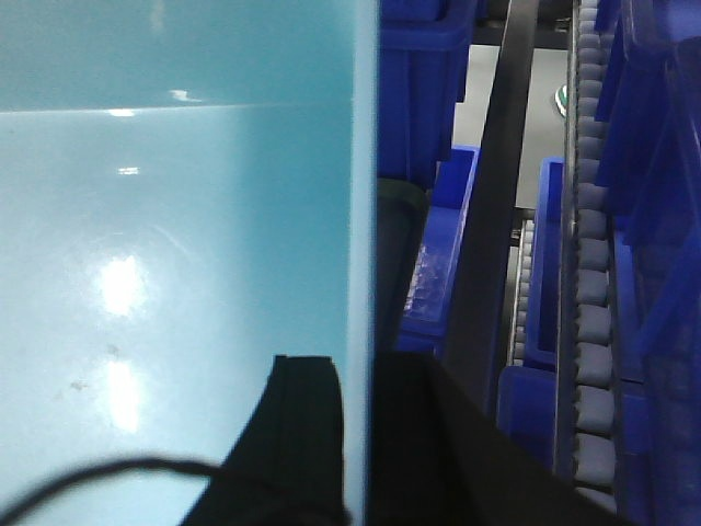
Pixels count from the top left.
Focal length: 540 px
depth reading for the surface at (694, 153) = 0.297 m.
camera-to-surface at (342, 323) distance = 0.215 m.
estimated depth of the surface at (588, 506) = 0.067 m.
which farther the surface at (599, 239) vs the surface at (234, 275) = The surface at (599, 239).
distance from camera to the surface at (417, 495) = 0.078 m.
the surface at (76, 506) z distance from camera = 0.197 m.
